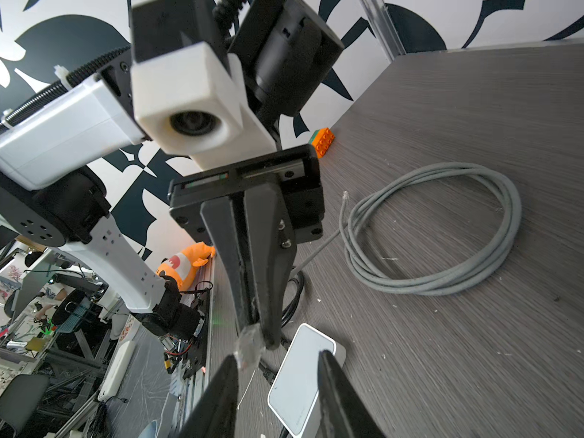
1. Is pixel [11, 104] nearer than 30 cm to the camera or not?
nope
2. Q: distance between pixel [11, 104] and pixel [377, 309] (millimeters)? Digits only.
886
